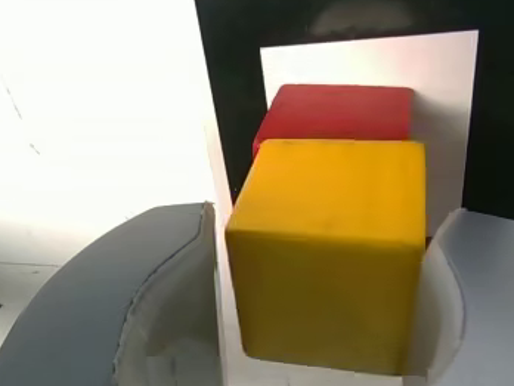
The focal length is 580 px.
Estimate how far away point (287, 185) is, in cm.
12.6
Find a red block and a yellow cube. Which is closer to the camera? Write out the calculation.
Red block: at (306, 110), depth ≈ 16.4 cm
Yellow cube: at (325, 231), depth ≈ 11.2 cm
Comparison: 11.2 < 16.4
Closer: yellow cube
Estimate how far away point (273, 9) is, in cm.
16.8
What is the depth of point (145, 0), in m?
0.177
